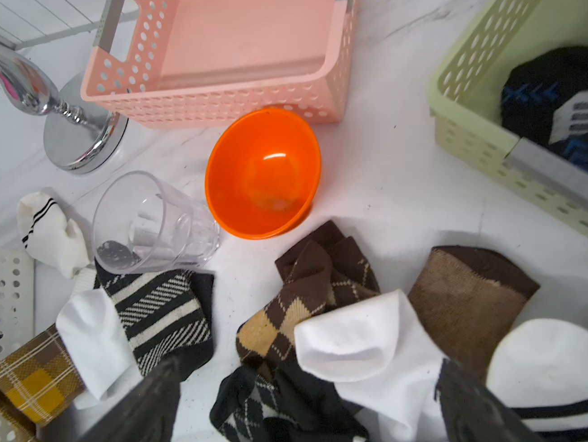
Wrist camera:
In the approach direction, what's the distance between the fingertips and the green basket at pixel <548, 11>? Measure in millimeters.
about 243 millimeters
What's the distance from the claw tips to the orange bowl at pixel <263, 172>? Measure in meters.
about 0.229 meters
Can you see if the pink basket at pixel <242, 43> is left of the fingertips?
yes
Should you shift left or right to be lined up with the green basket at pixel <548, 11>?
right
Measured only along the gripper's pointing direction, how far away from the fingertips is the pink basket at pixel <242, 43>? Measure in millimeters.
about 361 millimeters
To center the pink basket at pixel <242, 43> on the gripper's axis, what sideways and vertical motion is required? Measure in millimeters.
left by 84 millimeters, up by 90 millimeters
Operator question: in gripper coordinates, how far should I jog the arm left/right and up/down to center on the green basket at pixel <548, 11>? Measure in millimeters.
right by 207 millimeters, up by 113 millimeters
